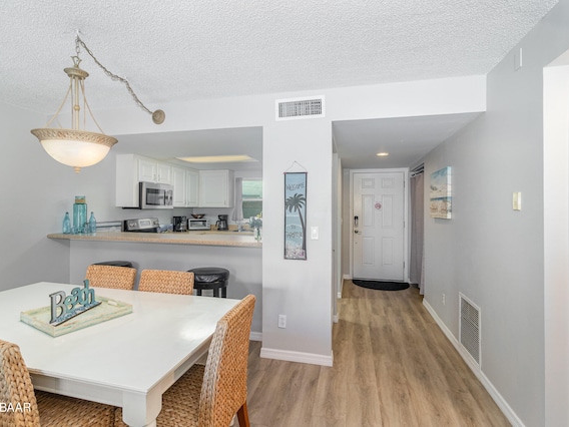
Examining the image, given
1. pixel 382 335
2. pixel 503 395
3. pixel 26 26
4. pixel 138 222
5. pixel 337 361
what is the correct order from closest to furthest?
1. pixel 26 26
2. pixel 503 395
3. pixel 337 361
4. pixel 382 335
5. pixel 138 222

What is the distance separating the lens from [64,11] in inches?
58.2

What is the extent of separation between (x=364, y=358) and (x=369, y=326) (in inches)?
31.5

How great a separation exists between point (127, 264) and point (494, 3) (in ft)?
11.9

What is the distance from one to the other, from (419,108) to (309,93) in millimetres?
895

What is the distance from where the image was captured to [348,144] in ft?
11.6

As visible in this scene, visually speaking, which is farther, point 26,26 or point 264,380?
point 264,380

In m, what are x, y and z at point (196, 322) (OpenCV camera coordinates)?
(-0.46, 0.56, 1.51)

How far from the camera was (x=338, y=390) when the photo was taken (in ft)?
7.22

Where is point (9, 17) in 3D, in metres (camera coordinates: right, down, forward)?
(-1.49, -1.06, 1.52)

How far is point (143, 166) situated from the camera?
163 inches

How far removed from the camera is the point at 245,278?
3.10 metres

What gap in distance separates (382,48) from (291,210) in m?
1.36

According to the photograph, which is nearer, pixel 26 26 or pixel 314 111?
pixel 26 26

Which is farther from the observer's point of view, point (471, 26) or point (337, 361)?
point (337, 361)

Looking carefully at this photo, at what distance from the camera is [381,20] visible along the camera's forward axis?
1622 millimetres

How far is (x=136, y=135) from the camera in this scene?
301cm

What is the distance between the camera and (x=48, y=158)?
3172mm

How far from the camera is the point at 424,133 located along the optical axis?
9.81ft

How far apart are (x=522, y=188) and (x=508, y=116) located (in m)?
0.51

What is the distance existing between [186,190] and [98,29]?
383cm

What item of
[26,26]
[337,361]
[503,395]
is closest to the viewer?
[26,26]

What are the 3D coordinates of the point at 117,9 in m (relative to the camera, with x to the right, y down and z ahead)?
(-0.86, -1.04, 1.47)
